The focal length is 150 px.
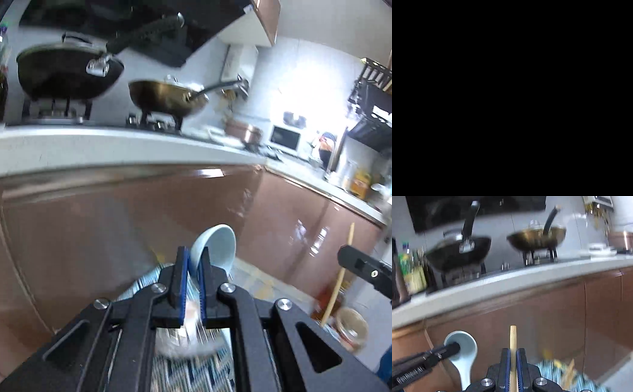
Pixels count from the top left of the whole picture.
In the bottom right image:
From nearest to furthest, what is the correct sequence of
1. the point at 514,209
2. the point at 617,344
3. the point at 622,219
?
1. the point at 617,344
2. the point at 514,209
3. the point at 622,219

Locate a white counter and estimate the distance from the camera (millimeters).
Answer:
(514, 277), 418 millimeters

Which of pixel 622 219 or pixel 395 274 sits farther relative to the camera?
pixel 622 219

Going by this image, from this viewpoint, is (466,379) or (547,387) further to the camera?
(466,379)

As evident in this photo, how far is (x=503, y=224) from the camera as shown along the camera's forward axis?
94.0 centimetres

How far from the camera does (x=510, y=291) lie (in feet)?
1.380

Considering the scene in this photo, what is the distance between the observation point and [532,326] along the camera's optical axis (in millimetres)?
471

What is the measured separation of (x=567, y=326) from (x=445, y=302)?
424 mm

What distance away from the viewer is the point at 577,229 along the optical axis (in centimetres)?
112.5

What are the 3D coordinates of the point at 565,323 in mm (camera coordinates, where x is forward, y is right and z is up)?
(514, 195, -102)

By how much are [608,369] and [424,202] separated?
1.495 m

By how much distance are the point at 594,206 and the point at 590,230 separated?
0.245 metres

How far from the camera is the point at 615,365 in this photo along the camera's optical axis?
0.753m

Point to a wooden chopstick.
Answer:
(513,340)

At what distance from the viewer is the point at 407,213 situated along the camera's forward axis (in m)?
0.705

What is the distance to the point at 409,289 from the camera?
0.566 meters

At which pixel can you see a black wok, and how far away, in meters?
(459, 250), 0.524 meters

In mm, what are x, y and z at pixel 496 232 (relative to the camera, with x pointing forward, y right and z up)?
(936, -105, 413)

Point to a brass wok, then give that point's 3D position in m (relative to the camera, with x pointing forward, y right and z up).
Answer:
[536,237], at (0.642, 0.107, 0.260)

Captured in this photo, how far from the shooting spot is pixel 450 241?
499 millimetres

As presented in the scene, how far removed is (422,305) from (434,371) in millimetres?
223
